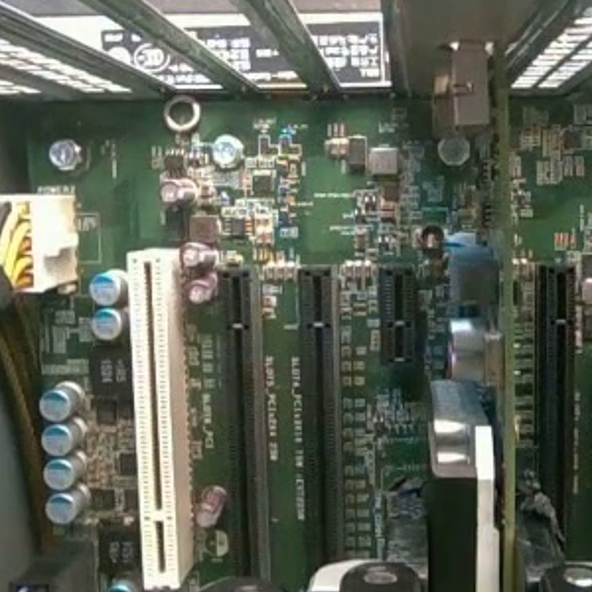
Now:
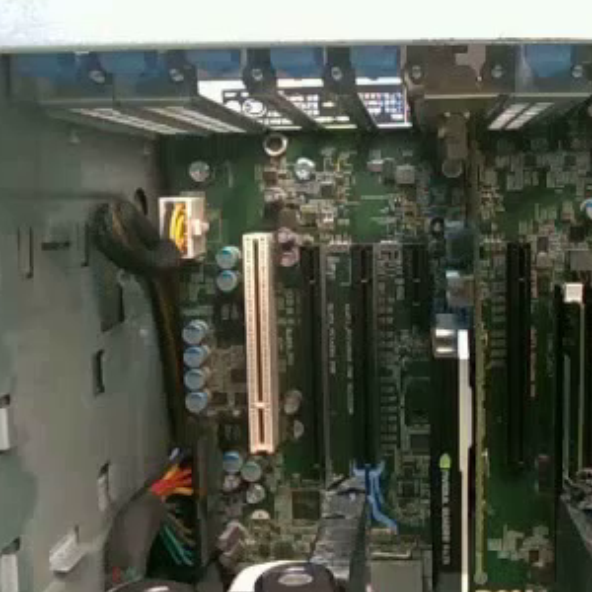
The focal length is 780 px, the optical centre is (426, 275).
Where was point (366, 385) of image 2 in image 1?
[323, 478]
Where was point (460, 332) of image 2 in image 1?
[479, 429]
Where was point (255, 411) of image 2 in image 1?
[151, 525]
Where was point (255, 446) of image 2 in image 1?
[151, 579]
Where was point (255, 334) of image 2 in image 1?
[149, 406]
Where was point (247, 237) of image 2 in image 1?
[134, 258]
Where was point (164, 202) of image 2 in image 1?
out of view
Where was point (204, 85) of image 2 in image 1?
out of view
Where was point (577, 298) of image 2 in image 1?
out of view
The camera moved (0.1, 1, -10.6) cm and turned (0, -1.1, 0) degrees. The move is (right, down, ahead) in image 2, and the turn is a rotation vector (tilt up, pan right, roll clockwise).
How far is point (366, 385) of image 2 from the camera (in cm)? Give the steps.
Match in image 1: (323, 478)
Lens distortion: small
Without the rotation = (323, 478) rotated by (0, 1.1, 0) degrees = (338, 478)
Parallax in y = 478 - 385 = 93 px
Pixels from centre = 478 - 275 = 203 px
Depth = (focal length × move down - pixels from centre × move ahead) / parallax = (780 × 1 - 203 × (-10.6)) / 93 = (780 - (-2151.8)) / 93 = 2931.8 / 93 = 31.5 cm
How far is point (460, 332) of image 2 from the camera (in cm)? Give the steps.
Match in image 1: (479, 429)
Lens distortion: small
Without the rotation = (479, 429) rotated by (0, 1.1, 0) degrees = (494, 429)
Parallax in y = 429 - 332 = 97 px
Pixels from centre = 429 - 275 = 154 px
Depth = (focal length × move down - pixels from centre × move ahead) / parallax = (780 × 1 - 154 × (-10.6)) / 97 = (780 - (-1632.4)) / 97 = 2412.4 / 97 = 24.9 cm
